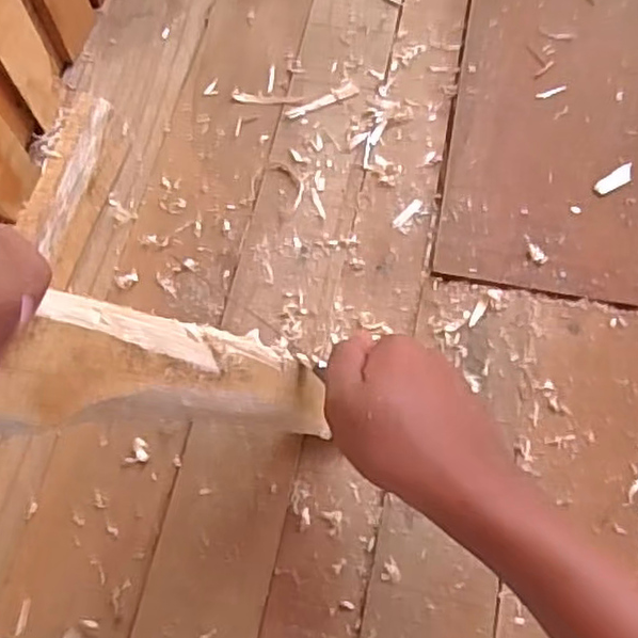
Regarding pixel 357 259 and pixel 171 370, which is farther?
pixel 357 259

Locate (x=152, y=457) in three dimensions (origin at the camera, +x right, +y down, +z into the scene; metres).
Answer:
(-0.122, 0.101, 0.521)

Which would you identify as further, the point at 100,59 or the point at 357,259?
the point at 100,59

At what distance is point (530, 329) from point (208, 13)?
42.5 centimetres

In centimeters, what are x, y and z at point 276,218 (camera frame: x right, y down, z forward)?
(-3.5, -8.4, 58.8)

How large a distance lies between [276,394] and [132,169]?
305 mm

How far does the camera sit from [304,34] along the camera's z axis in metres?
0.660

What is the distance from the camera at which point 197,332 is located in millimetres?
327

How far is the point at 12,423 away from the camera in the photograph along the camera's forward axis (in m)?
0.226

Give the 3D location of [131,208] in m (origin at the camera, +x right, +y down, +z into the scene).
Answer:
(-0.158, -0.093, 0.593)

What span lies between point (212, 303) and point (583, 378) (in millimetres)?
286

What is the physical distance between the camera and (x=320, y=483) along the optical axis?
516 mm

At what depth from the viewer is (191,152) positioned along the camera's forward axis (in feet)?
2.019

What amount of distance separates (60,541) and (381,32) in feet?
1.680

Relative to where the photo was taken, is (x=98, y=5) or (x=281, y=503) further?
(x=98, y=5)

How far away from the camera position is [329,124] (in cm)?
61.9

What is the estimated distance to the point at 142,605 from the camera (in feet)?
1.596

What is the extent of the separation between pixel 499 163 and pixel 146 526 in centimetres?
39.9

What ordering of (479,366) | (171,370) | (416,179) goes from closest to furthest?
1. (171,370)
2. (479,366)
3. (416,179)

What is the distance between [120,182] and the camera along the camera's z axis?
59.9cm

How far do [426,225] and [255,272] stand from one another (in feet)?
0.478

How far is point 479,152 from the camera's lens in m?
0.600

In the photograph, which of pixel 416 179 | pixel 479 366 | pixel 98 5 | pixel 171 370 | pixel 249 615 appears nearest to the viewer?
pixel 171 370
